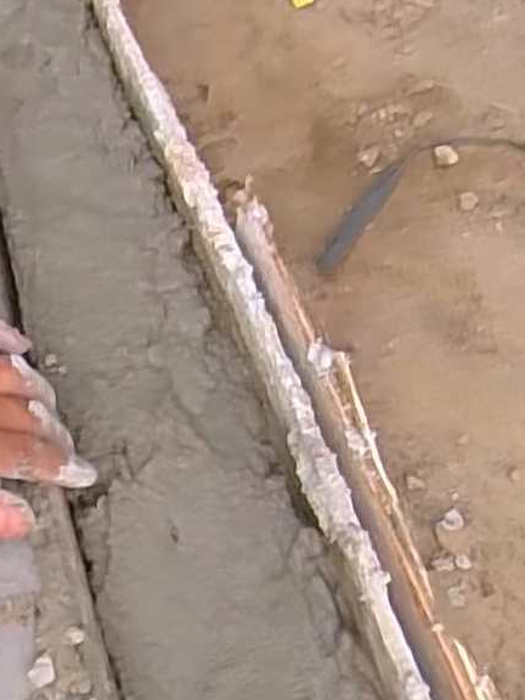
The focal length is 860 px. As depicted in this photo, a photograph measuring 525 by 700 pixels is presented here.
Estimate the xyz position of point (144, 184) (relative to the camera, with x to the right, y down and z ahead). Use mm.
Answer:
(-77, -108, 550)

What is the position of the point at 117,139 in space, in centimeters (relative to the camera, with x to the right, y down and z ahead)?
(-9.9, -14.4, 57.6)

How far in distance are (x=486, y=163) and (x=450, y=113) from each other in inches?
2.53

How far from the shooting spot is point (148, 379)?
47.6cm

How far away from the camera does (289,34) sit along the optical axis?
809mm

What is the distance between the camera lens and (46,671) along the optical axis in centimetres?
35.9

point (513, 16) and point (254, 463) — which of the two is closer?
point (254, 463)

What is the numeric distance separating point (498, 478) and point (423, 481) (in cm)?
4.8

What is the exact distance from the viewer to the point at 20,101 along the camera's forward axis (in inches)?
23.64

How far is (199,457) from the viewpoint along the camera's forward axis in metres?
0.455

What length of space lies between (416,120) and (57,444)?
47.1cm

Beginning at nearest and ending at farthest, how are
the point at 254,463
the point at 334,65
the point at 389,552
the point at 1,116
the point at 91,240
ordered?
the point at 389,552, the point at 254,463, the point at 91,240, the point at 1,116, the point at 334,65

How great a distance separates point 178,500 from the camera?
442mm

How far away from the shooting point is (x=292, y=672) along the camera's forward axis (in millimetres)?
401

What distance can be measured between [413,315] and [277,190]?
0.157 m

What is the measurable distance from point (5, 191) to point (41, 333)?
11.8 centimetres

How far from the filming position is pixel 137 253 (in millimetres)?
520

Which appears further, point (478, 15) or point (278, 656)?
point (478, 15)

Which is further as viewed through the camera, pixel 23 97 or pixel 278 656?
pixel 23 97

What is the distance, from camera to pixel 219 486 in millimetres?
449

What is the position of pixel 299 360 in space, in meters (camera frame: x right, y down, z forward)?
(0.019, 0.005, 0.452)

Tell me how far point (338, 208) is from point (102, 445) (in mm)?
315

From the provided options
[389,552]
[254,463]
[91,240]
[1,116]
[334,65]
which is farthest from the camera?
[334,65]
